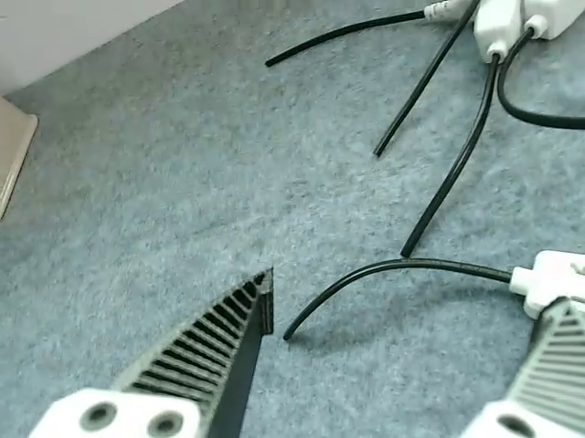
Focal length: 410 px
**camera to pixel (x=240, y=297) distance pls**
around 11.8 cm

**For this image, is the camera closer to pixel (x=260, y=220) or not, when compared with pixel (x=39, y=312)? Return a boolean.**
true

**Which object, pixel (x=513, y=36) or pixel (x=56, y=281), has more distance to the camera?**
pixel (x=56, y=281)

**Along the viewing direction, how far away is pixel (x=92, y=285)?**
around 29.0 cm

